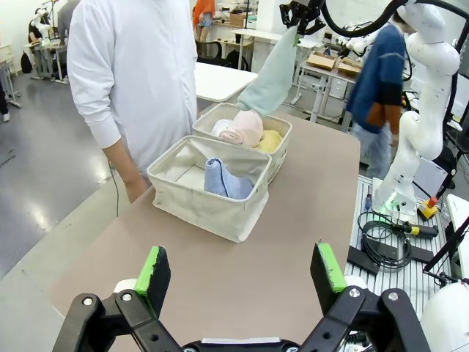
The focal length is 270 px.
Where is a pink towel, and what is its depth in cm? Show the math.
Position in the image: (246, 130)
Opposite edges: (233, 120), (258, 142)
Size in the image = √((258 - 233)² + (142 - 120)²) = 33 px
Real size ≈ 10.2 cm
Distance = focal length × real size / size in the image = 270 × 10.2 / 33 = 83.5 cm
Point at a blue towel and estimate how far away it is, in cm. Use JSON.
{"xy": [220, 182], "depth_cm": 59.5}
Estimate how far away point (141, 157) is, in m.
0.85
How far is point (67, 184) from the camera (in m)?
1.97
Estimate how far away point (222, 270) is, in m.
0.59
